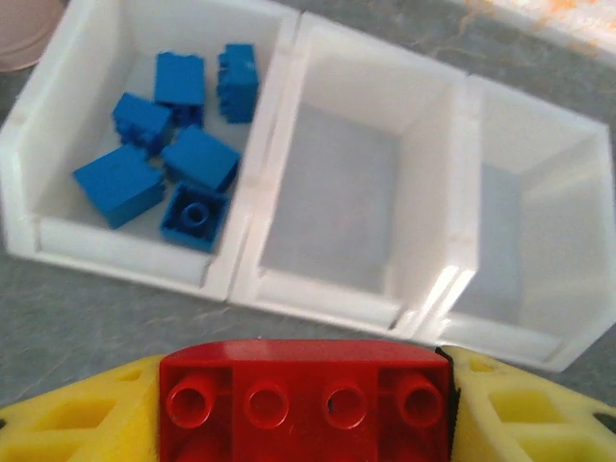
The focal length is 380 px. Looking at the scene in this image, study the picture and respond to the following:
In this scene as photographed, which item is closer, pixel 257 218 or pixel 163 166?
pixel 257 218

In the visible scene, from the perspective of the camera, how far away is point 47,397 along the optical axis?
7.0 cm

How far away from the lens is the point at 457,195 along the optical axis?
0.226 metres

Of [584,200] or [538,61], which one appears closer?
[584,200]

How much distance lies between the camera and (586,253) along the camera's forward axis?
0.258m

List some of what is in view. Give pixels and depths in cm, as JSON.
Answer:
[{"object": "red lego", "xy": [306, 380], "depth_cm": 8.0}]

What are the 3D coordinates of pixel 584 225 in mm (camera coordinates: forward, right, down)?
(266, 199, -4)

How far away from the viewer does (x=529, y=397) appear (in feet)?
0.228

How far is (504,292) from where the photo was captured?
12.15 inches

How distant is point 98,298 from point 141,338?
0.119 ft

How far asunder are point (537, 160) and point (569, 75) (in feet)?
0.593

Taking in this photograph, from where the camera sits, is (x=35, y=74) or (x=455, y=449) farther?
(x=35, y=74)

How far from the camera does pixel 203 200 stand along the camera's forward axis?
0.225 meters

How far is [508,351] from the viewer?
0.256 m

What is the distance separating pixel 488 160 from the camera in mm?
330

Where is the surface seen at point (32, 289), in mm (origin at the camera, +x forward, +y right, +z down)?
(226, -164, 35)

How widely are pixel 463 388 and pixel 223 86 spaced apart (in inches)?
9.34

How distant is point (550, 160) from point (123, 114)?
32.3cm
